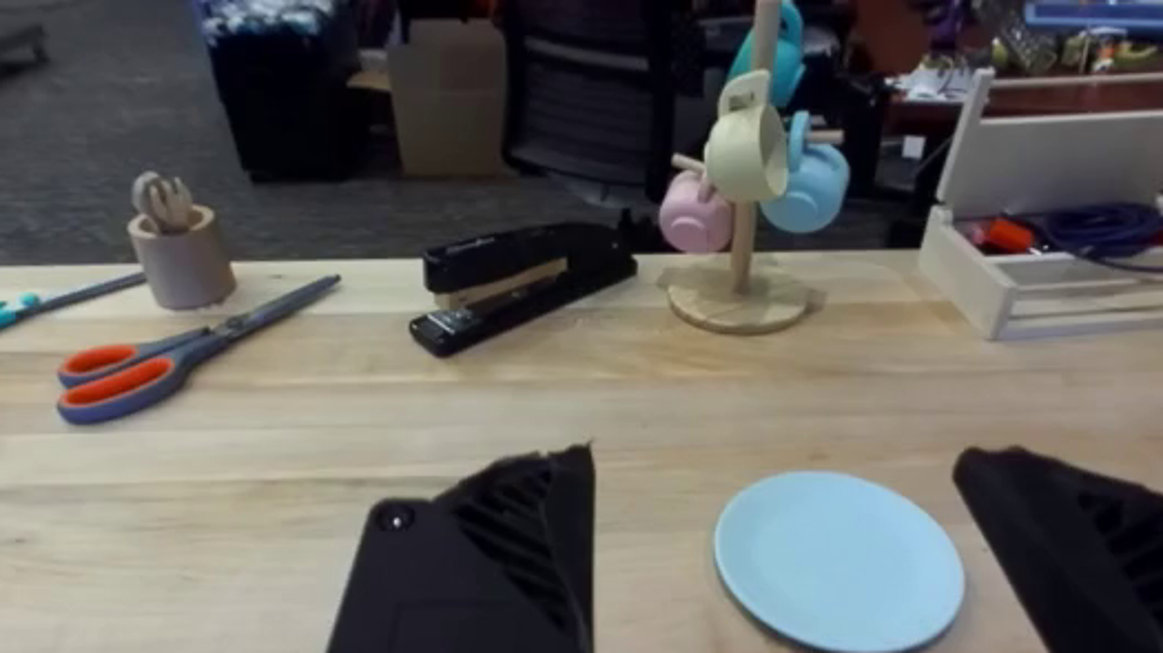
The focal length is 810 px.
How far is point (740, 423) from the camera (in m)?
0.479
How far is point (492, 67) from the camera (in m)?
2.765
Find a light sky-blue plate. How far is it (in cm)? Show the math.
Position in the image: (838, 561)
Edges: (718, 523), (959, 604)
Size in the image = sqrt((959 - 718)**2 + (604 - 523)**2) = 254 px
Physical size ~ 11.3 cm
Distance from the camera = focal length * physical size / size in the image = 810 * 11.3 / 254 = 36.0 cm
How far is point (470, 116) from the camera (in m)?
2.882
